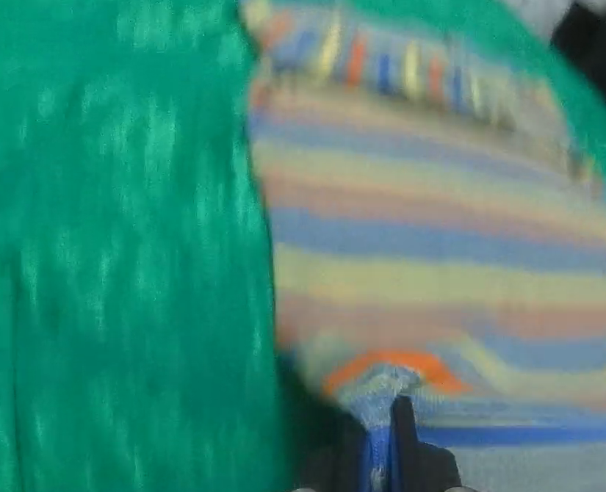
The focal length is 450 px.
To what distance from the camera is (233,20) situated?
36.7cm

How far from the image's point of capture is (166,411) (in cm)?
17.1

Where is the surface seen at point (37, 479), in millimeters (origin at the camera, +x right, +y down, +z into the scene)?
(-107, 84, 135)

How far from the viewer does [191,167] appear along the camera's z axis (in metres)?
0.249

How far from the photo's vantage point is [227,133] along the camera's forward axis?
0.273 m

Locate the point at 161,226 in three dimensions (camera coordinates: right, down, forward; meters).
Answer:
(-0.072, -0.011, 0.222)

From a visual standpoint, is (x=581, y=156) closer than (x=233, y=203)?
No

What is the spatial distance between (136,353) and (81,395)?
0.031m

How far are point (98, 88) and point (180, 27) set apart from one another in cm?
10.9

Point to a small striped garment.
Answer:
(444, 218)

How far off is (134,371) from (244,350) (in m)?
0.050

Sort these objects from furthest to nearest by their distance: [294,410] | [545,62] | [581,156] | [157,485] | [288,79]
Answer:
1. [545,62]
2. [581,156]
3. [288,79]
4. [294,410]
5. [157,485]

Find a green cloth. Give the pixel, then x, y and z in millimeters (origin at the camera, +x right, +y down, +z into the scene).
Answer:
[11,190], at (-156, -33, 203)

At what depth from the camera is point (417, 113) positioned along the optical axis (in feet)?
1.069

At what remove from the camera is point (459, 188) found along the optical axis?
11.00 inches

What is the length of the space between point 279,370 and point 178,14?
12.42 inches

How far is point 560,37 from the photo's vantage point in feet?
5.515

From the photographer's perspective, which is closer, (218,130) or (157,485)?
(157,485)

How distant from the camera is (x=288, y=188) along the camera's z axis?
0.241 m
